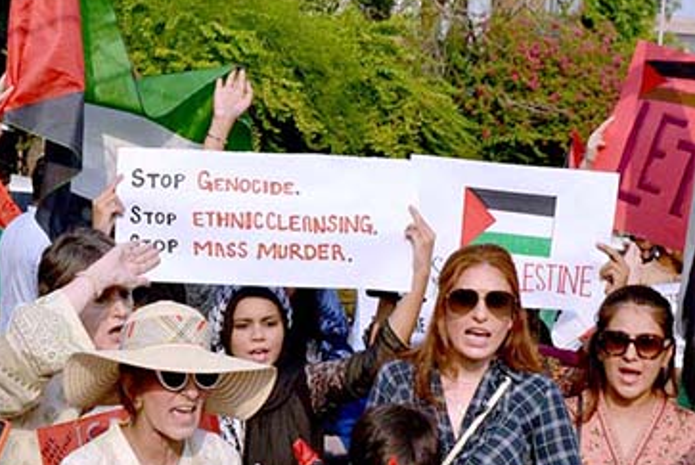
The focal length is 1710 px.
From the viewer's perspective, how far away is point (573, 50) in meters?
22.9

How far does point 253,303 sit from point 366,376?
0.52 m

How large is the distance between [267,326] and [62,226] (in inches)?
61.3

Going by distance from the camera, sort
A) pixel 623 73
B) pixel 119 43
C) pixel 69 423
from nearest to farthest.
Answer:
pixel 69 423 → pixel 119 43 → pixel 623 73

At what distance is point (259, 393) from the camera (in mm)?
4353

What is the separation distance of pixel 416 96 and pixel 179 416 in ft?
54.0

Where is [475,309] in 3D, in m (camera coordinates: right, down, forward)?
(0.35, 0.21, 4.72)

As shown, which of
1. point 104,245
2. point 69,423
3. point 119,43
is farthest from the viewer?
point 119,43

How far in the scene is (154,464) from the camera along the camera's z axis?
4012 millimetres

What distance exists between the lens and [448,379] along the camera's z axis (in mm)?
4748

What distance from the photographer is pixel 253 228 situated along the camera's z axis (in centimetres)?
565

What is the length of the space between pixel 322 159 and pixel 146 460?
185cm

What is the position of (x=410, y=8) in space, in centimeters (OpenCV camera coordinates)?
(109, -389, 2999)

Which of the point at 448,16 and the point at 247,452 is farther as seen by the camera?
the point at 448,16

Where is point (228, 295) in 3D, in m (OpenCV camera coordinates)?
(-0.42, 0.22, 6.02)

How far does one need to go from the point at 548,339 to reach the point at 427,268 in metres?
2.78

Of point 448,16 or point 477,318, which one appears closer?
point 477,318

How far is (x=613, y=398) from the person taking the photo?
4.93 meters

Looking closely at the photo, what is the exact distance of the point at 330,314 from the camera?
6352mm

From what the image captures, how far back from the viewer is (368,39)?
20.3m

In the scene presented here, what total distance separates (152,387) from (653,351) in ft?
5.15

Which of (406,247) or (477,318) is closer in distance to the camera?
(477,318)

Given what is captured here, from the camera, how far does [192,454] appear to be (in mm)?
4071
